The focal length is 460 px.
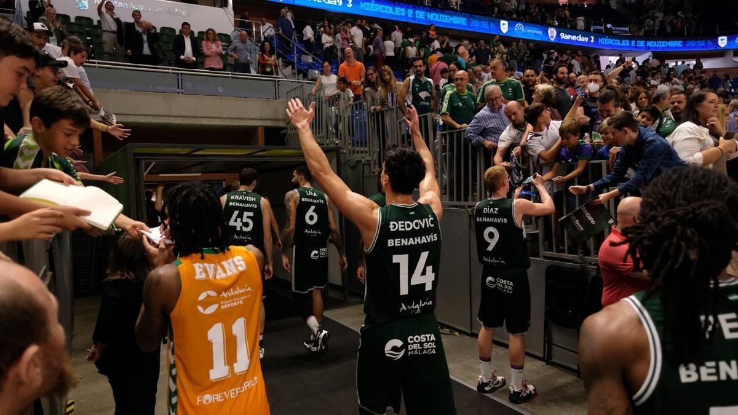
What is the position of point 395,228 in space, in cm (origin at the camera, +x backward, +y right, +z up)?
(-272, 15, -12)

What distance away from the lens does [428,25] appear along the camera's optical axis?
22844 millimetres

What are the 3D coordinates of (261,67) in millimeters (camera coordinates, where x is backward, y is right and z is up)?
(-12320, -2862, 3702)

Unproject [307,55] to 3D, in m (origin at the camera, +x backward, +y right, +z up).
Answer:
(-14.27, -1.88, 4.66)

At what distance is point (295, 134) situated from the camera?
11039mm

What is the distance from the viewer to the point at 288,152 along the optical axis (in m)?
7.95

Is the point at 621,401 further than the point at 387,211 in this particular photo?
No

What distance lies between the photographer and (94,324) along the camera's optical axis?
23.0 feet

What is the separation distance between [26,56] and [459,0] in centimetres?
2526

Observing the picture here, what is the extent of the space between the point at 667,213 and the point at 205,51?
1183cm

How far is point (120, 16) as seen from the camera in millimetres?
12117

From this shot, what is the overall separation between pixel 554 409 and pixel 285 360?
294 cm

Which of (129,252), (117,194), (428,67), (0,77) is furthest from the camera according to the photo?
(428,67)

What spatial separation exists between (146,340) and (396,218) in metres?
1.44

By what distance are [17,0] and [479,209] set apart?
399 inches

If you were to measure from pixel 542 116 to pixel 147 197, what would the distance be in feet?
33.3

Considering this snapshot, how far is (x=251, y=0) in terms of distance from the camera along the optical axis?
736 inches

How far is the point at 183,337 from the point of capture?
218 centimetres

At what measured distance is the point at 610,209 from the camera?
4496 millimetres

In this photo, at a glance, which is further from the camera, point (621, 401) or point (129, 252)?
point (129, 252)

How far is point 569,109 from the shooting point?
20.4 feet

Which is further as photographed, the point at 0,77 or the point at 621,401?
the point at 0,77

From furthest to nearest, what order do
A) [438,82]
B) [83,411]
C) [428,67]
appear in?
[428,67]
[438,82]
[83,411]
